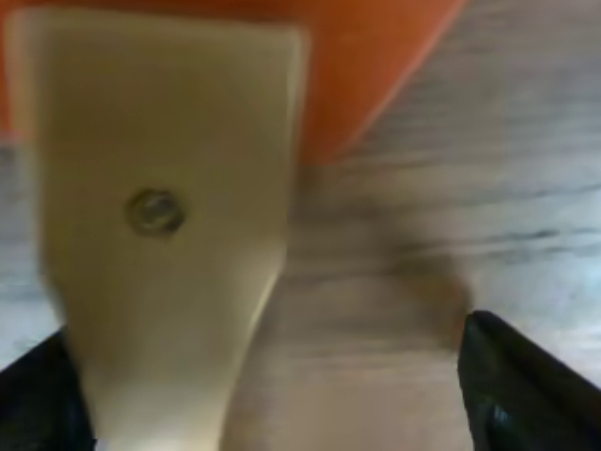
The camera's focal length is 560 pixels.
Q1. Say the move that gets the fingers lined up with the wooden handle at <156, 96>.
A1. 1.4 cm to the left, then 5.0 cm up

